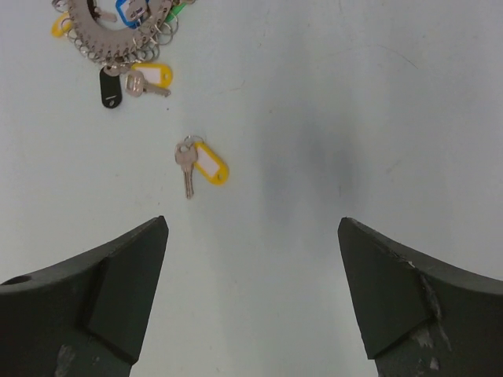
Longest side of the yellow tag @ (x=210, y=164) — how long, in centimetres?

4.1 cm

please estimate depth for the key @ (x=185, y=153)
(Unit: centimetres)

30.6 cm

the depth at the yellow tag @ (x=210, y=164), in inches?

11.7 in

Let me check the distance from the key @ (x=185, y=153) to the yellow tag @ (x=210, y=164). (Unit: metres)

0.029 m

